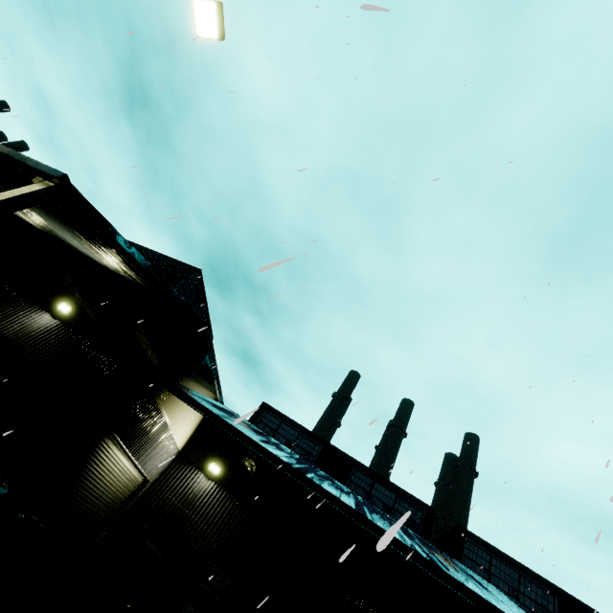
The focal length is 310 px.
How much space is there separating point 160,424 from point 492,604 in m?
10.8

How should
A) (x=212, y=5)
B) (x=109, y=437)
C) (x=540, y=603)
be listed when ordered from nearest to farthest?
(x=212, y=5) < (x=109, y=437) < (x=540, y=603)

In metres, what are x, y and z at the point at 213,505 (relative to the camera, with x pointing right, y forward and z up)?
(-3.77, 12.37, -8.02)

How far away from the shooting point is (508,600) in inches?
372

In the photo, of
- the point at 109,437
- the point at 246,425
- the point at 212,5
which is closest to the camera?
the point at 212,5

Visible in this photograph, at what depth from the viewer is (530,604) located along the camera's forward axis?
1345cm

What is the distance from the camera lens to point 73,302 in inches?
456

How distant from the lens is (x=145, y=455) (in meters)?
11.5

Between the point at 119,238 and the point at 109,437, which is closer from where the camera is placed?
the point at 119,238

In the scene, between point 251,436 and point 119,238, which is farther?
point 251,436

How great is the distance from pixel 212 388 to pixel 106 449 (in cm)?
464

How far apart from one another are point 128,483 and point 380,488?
12018mm

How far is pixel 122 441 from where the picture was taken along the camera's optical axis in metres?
10.0

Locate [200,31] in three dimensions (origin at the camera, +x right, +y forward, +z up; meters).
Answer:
(-2.45, 7.09, 6.37)

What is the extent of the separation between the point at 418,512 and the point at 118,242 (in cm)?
1781

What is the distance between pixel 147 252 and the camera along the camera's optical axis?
15.0m

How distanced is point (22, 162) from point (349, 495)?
1210 centimetres

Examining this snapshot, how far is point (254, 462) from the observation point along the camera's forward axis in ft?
44.9

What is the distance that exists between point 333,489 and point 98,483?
25.6 feet

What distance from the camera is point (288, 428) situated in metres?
18.2

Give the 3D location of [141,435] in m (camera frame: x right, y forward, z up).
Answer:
(-5.81, 10.78, -4.53)

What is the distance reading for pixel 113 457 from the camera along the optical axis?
10.3 m
